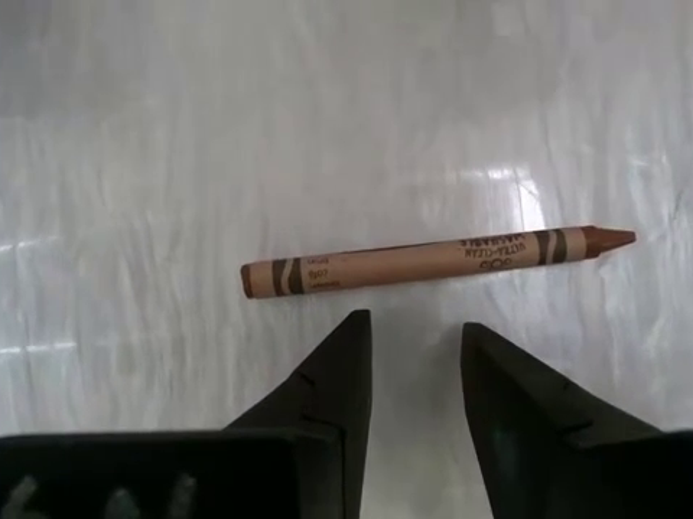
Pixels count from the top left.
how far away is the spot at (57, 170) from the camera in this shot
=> The camera sees the spot at (57, 170) at a depth of 119 mm.
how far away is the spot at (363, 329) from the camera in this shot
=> The camera sees the spot at (363, 329) at a depth of 96 mm.
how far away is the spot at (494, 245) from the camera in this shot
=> The camera sees the spot at (494, 245) at a depth of 107 mm.
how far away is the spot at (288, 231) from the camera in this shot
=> The camera sees the spot at (288, 231) at a depth of 113 mm.
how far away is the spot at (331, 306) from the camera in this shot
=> The camera sees the spot at (331, 306) at a depth of 111 mm.
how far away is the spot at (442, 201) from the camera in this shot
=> The camera sees the spot at (442, 201) at a depth of 111 mm.
